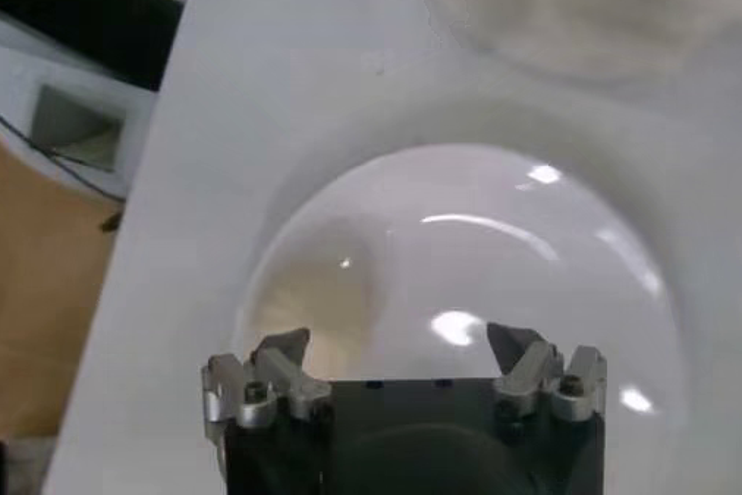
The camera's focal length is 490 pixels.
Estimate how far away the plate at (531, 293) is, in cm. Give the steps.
Real span ≈ 28.4 cm
Edge pixels: (275, 237), (672, 311)
Span in pixels = √((672 − 275)² + (311 − 237)²) = 404 px
Distance from the camera = focal length × real span / span in pixels = 490 × 28.4 / 404 = 34.4 cm
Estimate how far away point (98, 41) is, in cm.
76.5
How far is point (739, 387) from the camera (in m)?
0.360
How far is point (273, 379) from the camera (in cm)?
17.1
